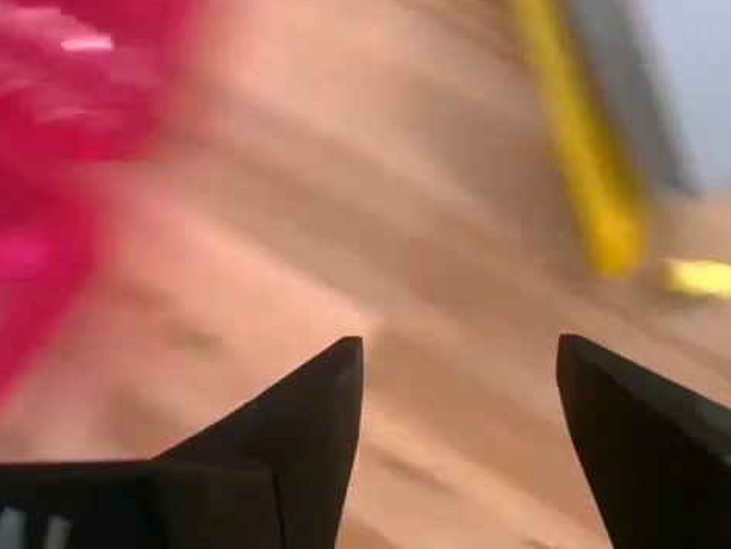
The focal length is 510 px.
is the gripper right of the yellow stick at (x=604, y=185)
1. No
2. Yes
1

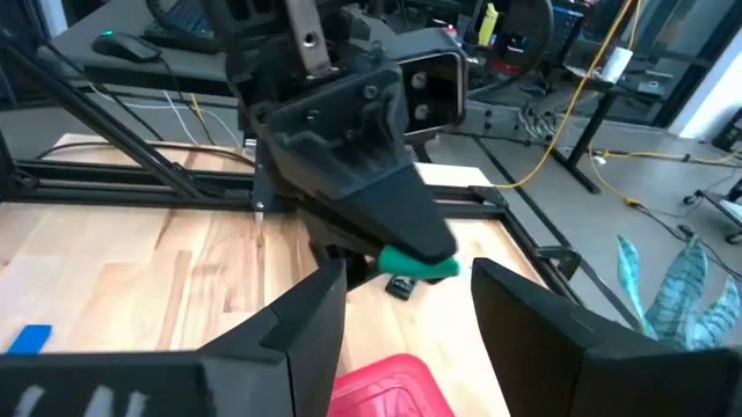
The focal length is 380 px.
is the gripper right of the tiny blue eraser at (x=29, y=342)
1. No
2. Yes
2

